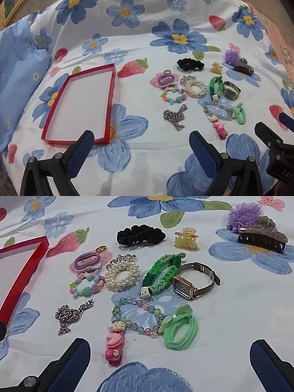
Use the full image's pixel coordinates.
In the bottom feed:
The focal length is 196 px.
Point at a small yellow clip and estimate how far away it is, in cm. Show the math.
Position in the image: (186, 239)
Edge pixels: (174, 239), (197, 239)
Apparent size = 197 - 174 = 23 px
Physical size ≈ 3.8 cm
Distance = focal length * physical size / apparent size = 196 * 3.8 / 23 = 32.4 cm
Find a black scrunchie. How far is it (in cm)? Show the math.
Position in the image: (140, 235)
Edge pixels: (116, 237), (164, 233)
Apparent size = sqrt((164 - 116)^2 + (237 - 233)^2) = 48 px
Physical size ≈ 8.9 cm
Distance = focal length * physical size / apparent size = 196 * 8.9 / 48 = 36.3 cm
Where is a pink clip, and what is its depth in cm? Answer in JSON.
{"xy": [113, 347], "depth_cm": 19.1}
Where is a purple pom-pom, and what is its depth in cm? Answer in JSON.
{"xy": [245, 213], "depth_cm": 35.4}
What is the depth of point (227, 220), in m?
0.385
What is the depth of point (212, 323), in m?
0.212
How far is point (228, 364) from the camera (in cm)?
17.1
